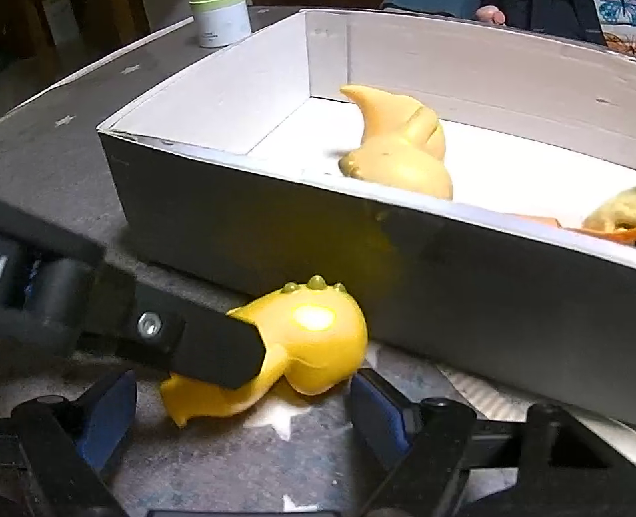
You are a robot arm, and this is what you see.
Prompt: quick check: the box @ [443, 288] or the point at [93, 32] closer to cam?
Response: The box @ [443, 288] is closer.

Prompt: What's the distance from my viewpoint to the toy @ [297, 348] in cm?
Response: I'd estimate 15.2 centimetres.

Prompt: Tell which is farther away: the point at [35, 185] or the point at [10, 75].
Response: Farther: the point at [10, 75]

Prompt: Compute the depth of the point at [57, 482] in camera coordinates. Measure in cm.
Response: Estimated at 6.0 centimetres.

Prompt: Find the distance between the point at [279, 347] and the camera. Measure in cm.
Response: The point at [279, 347] sits about 15.1 centimetres away.

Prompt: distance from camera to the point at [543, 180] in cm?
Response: Close to 26.1 centimetres.

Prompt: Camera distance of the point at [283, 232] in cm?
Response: The depth is 17.0 centimetres.

